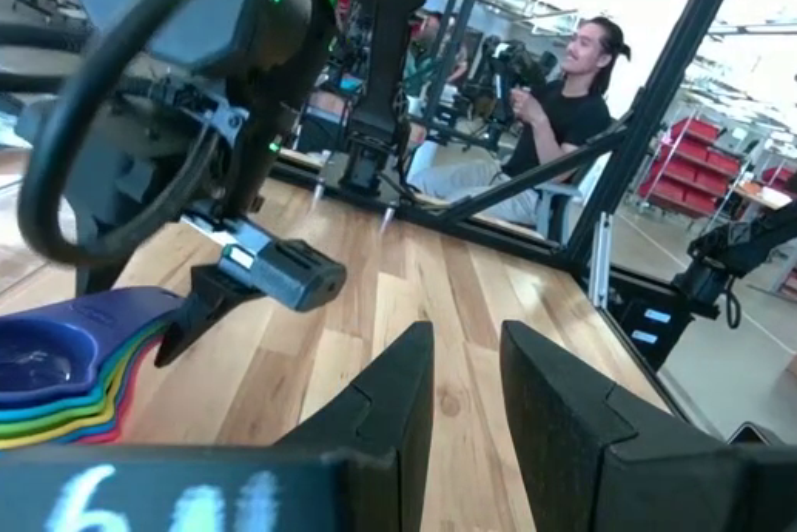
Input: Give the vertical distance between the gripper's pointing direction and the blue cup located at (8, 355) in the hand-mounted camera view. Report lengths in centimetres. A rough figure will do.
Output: Looks like 5 centimeters down.
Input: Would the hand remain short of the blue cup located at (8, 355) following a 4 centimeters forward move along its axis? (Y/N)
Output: Y.
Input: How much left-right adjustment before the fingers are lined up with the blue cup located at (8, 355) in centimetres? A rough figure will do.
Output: Maybe 19 centimeters left.
